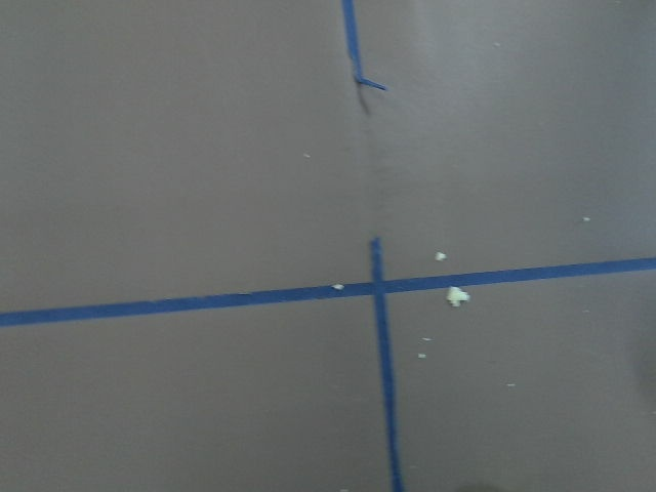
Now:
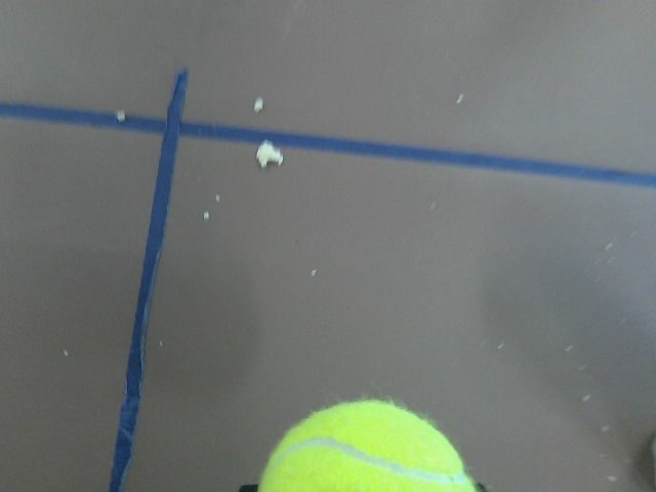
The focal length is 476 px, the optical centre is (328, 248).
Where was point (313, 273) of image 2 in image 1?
[511, 386]
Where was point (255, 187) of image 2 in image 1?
[453, 323]
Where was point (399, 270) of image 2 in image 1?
[578, 370]
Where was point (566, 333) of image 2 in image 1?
out of view
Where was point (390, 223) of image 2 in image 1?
[562, 332]
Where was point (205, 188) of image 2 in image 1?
[414, 332]
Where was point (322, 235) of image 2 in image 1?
[514, 353]
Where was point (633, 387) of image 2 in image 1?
out of view
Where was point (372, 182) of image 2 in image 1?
[541, 299]
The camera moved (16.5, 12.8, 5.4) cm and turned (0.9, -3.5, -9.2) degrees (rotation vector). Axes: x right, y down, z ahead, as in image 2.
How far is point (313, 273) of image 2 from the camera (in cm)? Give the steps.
In image 1: (511, 386)
Lens distortion: small
With the camera's turn undone = (511, 386) rotated by (-0.9, 3.5, 9.2) degrees = (520, 428)
Shift in x = 520 - 313 = 207 px
Pixels from centre = 520 - 328 = 192 px
Depth = (focal length * move right - pixels from centre * move ahead) / shift = (476 * 16.5 - 192 * 5.4) / 207 = (7854 - 1036.8) / 207 = 6817.2 / 207 = 32.9 cm
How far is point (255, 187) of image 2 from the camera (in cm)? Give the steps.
In image 1: (453, 323)
Lens distortion: small
With the camera's turn undone = (453, 323) rotated by (-0.9, 3.5, 9.2) degrees = (470, 354)
Shift in x = 470 - 255 = 215 px
Pixels from centre = 470 - 328 = 142 px
Depth = (focal length * move right - pixels from centre * move ahead) / shift = (476 * 16.5 - 142 * 5.4) / 215 = (7854 - 766.8) / 215 = 7087.2 / 215 = 33.0 cm
